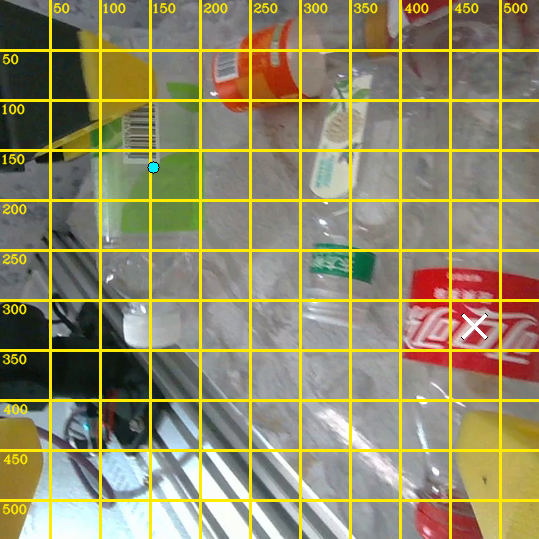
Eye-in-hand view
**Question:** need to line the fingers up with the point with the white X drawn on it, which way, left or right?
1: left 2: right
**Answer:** 2: right

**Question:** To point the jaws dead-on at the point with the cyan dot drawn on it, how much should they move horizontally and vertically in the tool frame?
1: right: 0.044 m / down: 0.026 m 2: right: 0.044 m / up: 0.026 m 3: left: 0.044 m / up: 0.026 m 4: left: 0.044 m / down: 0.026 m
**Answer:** 3: left: 0.044 m / up: 0.026 m

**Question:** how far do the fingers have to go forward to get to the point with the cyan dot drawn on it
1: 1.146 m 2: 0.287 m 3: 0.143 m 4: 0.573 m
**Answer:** 3: 0.143 m

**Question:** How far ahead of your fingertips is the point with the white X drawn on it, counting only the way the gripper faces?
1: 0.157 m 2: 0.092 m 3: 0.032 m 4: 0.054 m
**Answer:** 2: 0.092 m

